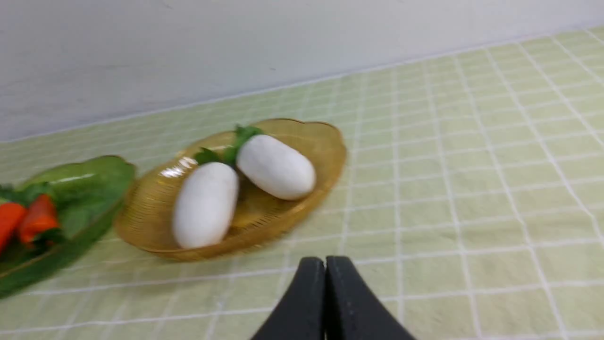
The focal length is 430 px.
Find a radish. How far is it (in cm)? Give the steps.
Pixel: (206, 201)
Edges: (179, 192), (233, 214)
Apparent span = sqrt((233 - 179)^2 + (214 - 192)^2) = 58 px
True span ≈ 5.8 cm
Depth = focal length * true span / apparent span = 430 * 5.8 / 58 = 43.0 cm
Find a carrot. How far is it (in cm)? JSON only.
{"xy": [13, 211], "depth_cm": 53.4}
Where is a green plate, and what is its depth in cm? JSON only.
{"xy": [91, 183], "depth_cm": 58.2}
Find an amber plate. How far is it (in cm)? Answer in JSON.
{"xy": [156, 192], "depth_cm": 49.7}
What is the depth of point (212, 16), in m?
0.75
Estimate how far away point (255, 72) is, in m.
0.80
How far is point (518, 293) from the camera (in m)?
0.29
